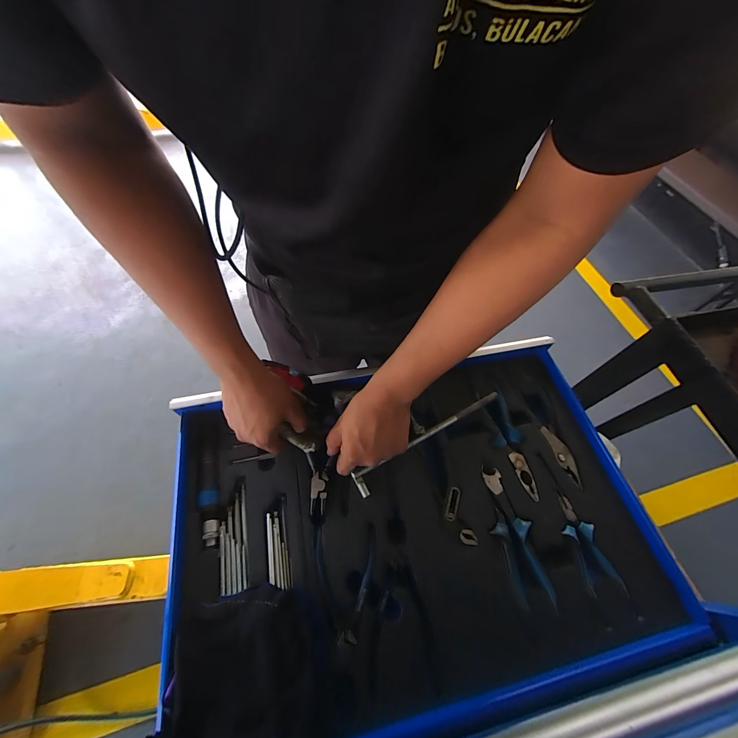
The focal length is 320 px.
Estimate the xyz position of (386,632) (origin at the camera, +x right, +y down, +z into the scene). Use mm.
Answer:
(20, 302, 364)

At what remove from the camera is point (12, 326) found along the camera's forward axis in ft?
4.487

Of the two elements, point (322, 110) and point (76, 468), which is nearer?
point (322, 110)

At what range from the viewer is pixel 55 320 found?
1.391m

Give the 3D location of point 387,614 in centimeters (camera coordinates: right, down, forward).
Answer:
(2.2, 28.9, 37.4)

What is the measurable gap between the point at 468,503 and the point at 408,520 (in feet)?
0.279

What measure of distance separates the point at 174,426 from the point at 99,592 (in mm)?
567

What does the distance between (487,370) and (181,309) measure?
1.456 feet

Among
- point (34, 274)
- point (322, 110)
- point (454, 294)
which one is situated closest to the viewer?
point (322, 110)

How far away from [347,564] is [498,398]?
322 mm

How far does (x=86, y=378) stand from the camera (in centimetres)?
127.2

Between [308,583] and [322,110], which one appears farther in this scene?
[308,583]

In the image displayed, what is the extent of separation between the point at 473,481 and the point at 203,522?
36.3 centimetres

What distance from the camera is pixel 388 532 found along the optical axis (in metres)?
0.411

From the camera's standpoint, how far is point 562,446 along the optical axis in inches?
18.88

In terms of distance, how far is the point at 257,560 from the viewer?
391 millimetres

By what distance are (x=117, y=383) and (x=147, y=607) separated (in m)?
0.816

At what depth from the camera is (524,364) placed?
1.784 ft

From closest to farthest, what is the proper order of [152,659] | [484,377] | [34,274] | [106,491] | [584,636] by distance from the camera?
1. [584,636]
2. [484,377]
3. [152,659]
4. [106,491]
5. [34,274]

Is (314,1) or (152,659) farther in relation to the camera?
(152,659)

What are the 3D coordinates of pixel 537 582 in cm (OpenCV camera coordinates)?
(20.3, 25.7, 38.2)

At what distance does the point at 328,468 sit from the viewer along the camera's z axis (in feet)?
1.429

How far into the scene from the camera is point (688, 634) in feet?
1.163
